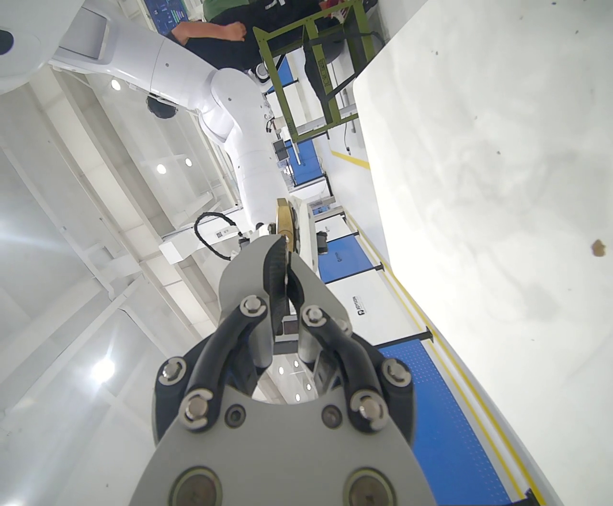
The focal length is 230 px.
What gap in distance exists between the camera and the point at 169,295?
4079 millimetres

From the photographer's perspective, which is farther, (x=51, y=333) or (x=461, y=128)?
(x=51, y=333)

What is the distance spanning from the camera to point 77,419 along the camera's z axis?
2306 millimetres

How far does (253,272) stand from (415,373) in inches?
102.28

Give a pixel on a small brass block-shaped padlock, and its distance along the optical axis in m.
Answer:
[283, 220], 0.162 m

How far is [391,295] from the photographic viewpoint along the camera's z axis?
3.10 metres

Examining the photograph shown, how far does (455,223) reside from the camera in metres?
0.34

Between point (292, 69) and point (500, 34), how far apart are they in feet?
17.07

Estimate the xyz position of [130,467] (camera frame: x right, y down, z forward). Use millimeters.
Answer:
(-2045, 2719, 2665)

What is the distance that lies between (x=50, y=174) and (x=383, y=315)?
4.63 meters

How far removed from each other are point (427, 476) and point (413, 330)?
4.430 feet

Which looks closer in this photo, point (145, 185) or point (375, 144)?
point (375, 144)

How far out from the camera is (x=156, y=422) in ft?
0.20

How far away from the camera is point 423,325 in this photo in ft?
8.17

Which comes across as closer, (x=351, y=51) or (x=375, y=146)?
(x=375, y=146)

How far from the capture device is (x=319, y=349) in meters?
0.08

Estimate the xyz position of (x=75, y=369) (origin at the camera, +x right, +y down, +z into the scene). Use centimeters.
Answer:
(-244.0, 129.9, 242.6)

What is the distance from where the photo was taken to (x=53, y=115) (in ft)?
9.20
